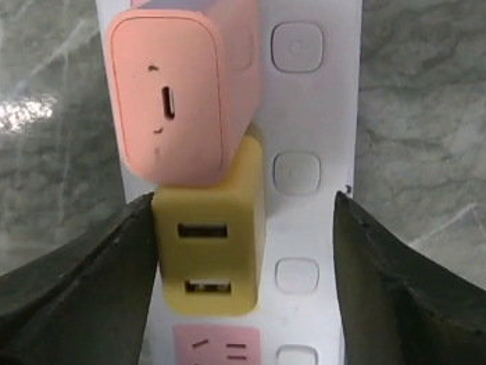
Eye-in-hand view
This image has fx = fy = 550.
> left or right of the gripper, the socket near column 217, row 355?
left
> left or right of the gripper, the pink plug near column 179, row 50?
left
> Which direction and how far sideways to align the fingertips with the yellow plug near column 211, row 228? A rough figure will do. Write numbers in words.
left by seven millimetres
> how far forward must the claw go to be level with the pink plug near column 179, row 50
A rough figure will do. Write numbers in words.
eight millimetres
